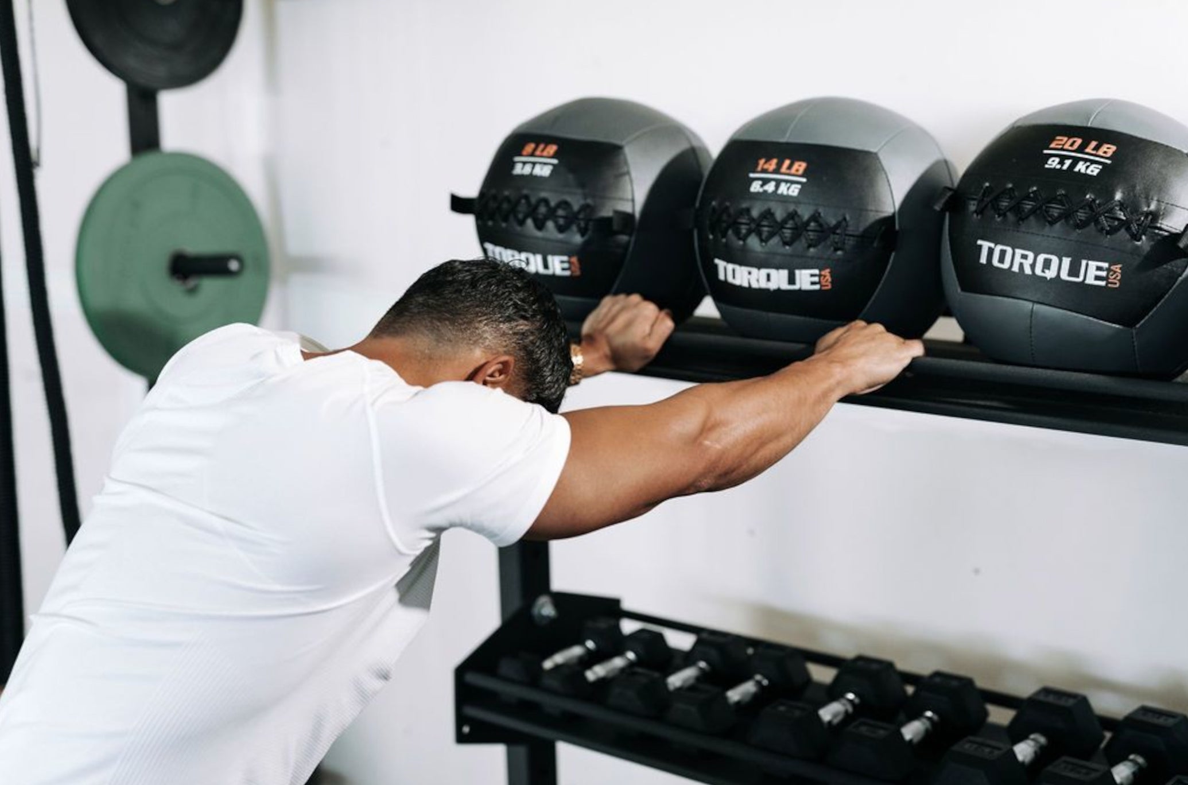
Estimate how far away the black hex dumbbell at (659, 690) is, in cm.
188.2
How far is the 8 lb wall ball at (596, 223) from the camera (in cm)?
170.8
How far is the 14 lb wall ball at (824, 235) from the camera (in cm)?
151.3
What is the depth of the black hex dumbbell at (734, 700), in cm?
184.5
